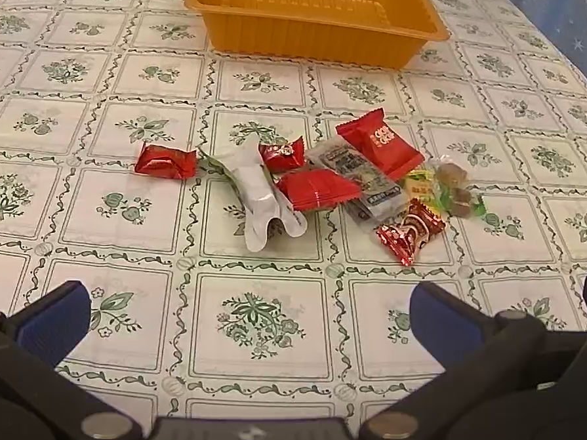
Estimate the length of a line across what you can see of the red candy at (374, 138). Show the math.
Real span: about 6.1 cm
Opposite edges: (357, 118), (405, 173)
Span in pixels = sqrt((405 - 357)^2 + (173 - 118)^2) = 73 px
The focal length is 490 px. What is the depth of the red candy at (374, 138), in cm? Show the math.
Depth = focal length * real span / span in pixels = 490 * 6.1 / 73 = 40.9 cm
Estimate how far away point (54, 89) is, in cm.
44.2
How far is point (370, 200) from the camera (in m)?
0.34
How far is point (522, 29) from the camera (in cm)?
63.8
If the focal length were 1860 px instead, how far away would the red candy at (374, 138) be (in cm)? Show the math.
Depth = focal length * real span / span in pixels = 1860 * 6.1 / 73 = 155.4 cm
